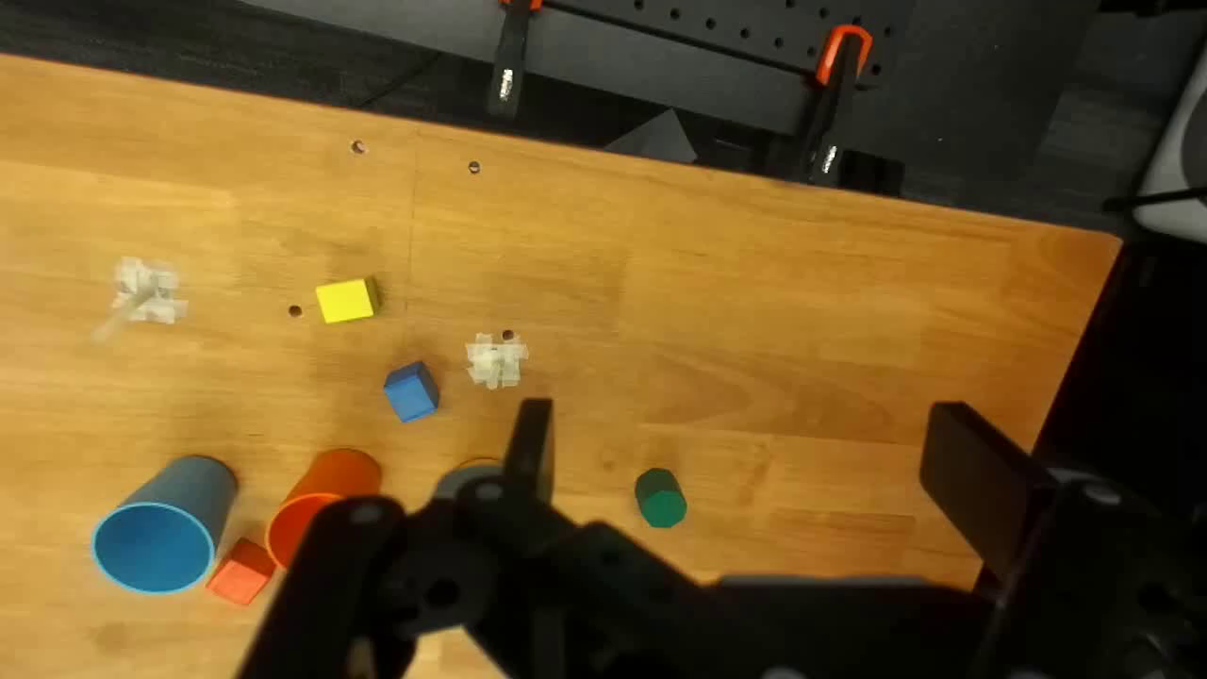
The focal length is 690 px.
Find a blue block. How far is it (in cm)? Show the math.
Pixel: (413, 390)
Edges: (401, 367), (423, 418)
Apparent span = √((423 − 401)² + (418 − 367)²) = 56 px
Real span ≈ 4.3 cm
Distance from the camera = focal length × real span ÷ apparent span = 690 × 4.3 ÷ 56 = 53.0 cm
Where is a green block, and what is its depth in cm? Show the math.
Pixel: (659, 498)
Edges: (647, 471), (671, 527)
Apparent span = √((671 − 647)² + (527 − 471)²) = 61 px
Real span ≈ 5.2 cm
Distance from the camera = focal length × real span ÷ apparent span = 690 × 5.2 ÷ 61 = 58.8 cm
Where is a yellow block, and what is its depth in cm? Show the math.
Pixel: (348, 301)
Edges: (319, 306), (378, 295)
Apparent span = √((378 − 319)² + (306 − 295)²) = 60 px
Real span ≈ 4.1 cm
Distance from the camera = focal length × real span ÷ apparent span = 690 × 4.1 ÷ 60 = 47.1 cm
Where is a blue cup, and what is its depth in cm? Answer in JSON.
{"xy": [171, 527], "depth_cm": 53.3}
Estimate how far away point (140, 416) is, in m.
0.534
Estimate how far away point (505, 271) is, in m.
0.534
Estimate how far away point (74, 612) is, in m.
0.588
